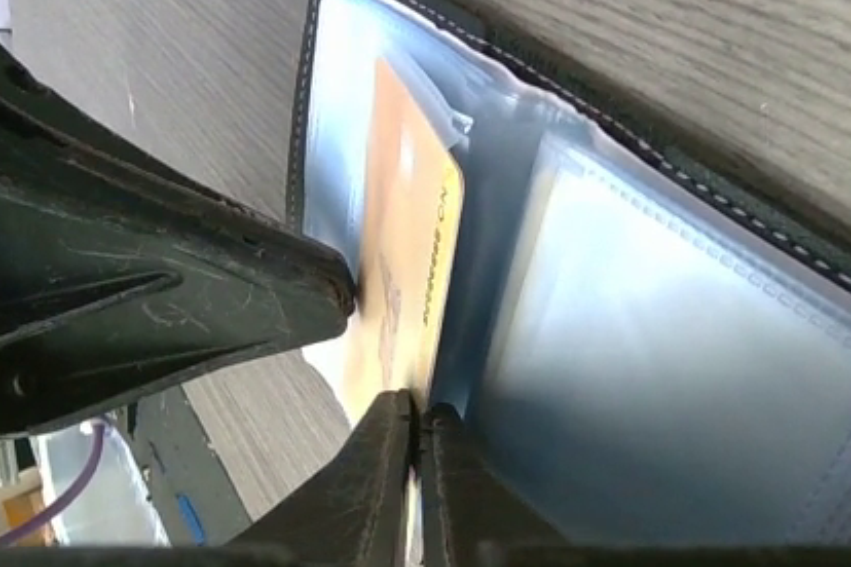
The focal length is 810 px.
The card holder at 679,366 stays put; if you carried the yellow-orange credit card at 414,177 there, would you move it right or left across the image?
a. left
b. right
b
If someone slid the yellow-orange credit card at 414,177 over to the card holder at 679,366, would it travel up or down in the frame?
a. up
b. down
b
